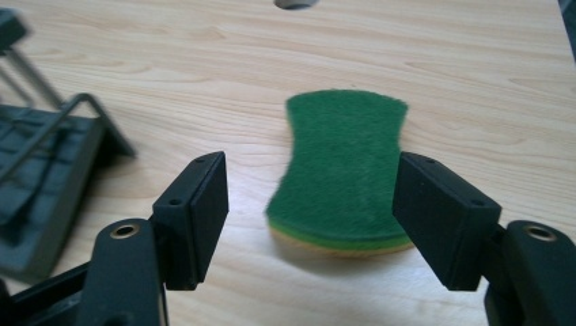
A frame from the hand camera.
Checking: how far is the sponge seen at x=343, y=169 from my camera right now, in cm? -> Roughly 15.6 centimetres
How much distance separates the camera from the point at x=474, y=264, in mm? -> Roughly 73 millimetres
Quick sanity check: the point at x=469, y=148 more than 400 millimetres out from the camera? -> Nope
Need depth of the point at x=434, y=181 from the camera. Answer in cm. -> Roughly 8.1 centimetres
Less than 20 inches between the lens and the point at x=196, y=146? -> Yep
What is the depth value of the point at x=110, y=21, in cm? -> Roughly 33.4 centimetres
